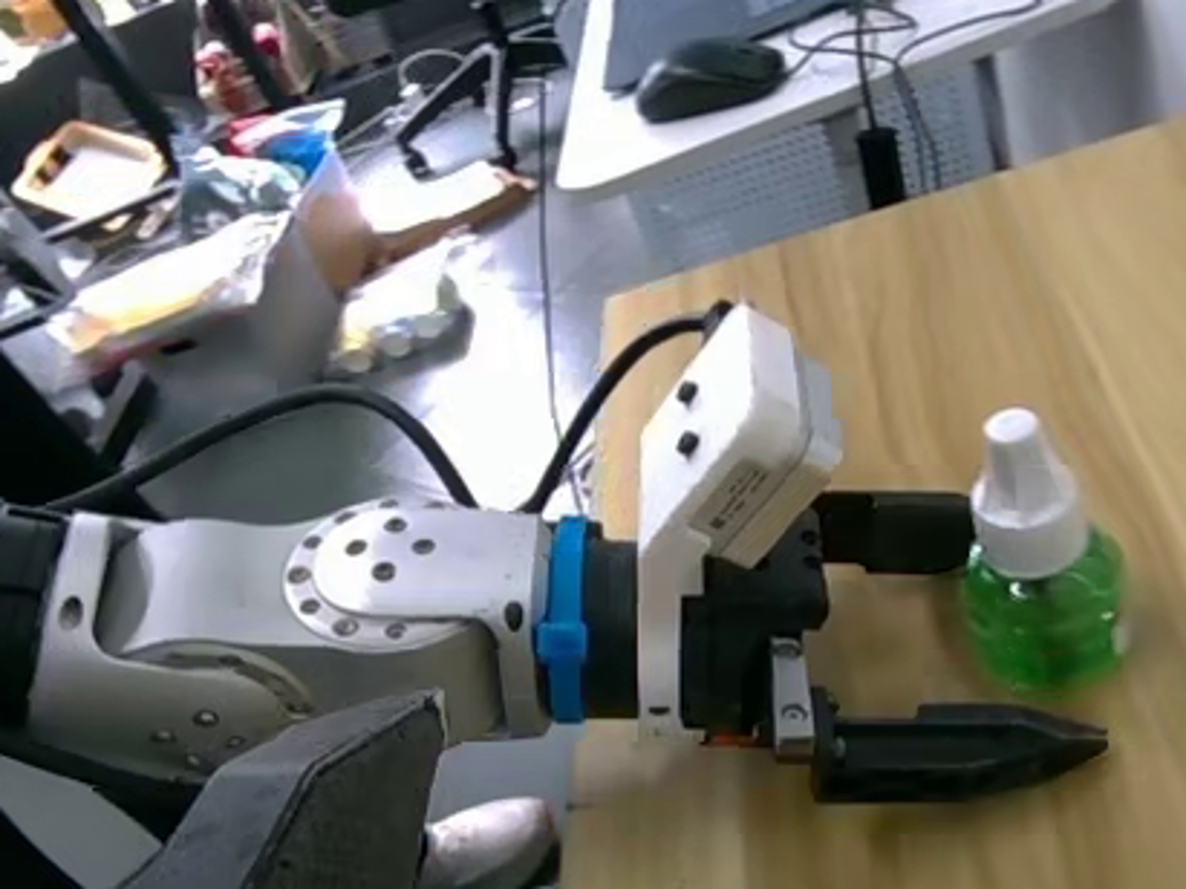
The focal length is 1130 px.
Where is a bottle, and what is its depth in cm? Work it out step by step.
Position in the image: (1043, 575)
Endpoints: (970, 554), (1114, 545)
Apparent span = √((1114 - 970)² + (554 - 545)²) = 144 px
Actual span ≈ 3.6 cm
Distance = focal length × actual span / apparent span = 1130 × 3.6 / 144 = 28.2 cm
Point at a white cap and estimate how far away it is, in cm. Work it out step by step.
Position in the image: (1022, 500)
Endpoints: (995, 416), (1048, 575)
Apparent span = √((1048 - 995)² + (575 - 416)²) = 168 px
Actual span ≈ 4.1 cm
Distance = focal length × actual span / apparent span = 1130 × 4.1 / 168 = 27.6 cm
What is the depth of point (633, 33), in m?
0.902
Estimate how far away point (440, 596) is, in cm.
26.8
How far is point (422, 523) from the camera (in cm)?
28.1
